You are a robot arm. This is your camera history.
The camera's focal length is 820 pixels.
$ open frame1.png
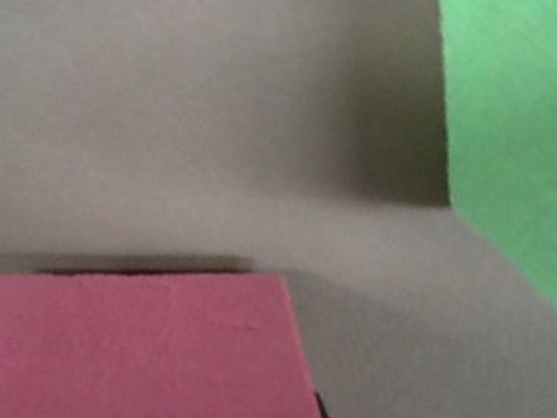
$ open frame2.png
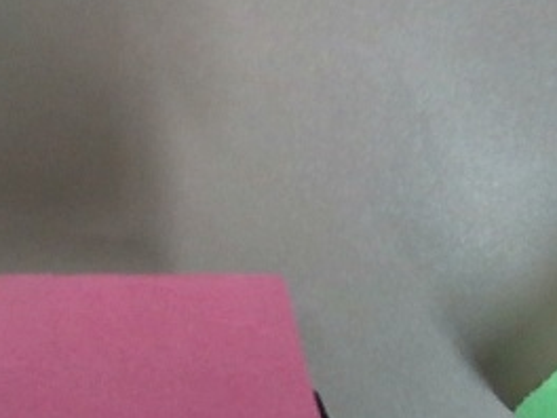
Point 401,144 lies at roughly 233 millimeters from the camera.
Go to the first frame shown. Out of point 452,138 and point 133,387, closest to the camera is point 133,387.
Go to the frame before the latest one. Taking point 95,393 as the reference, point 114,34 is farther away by 40 millimeters.
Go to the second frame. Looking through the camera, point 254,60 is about 221 millimeters away.
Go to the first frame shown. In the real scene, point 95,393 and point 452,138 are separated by 91 millimeters, point to point.
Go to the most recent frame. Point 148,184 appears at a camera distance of 231 millimeters.
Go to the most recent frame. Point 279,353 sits 139 millimeters from the camera.
